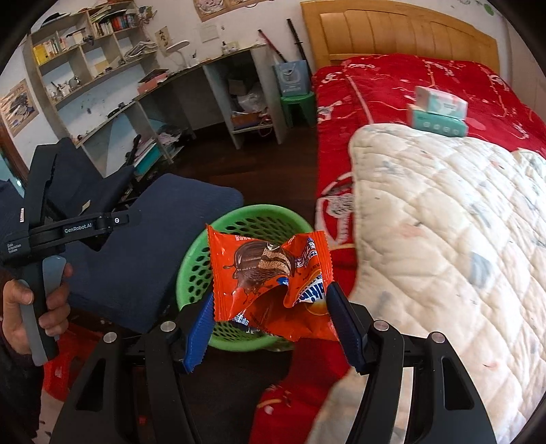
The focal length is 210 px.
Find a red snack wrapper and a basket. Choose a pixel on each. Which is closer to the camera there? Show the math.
Red snack wrapper: pixel (268, 287), depth ≈ 11.0 cm
Basket: pixel (275, 224), depth ≈ 41.6 cm
Depths: 11.0 < 41.6
Answer: red snack wrapper
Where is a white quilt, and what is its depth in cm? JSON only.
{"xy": [450, 216], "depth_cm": 18.5}
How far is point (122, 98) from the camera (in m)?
1.266
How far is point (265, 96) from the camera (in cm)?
118.4
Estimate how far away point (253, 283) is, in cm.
11.1
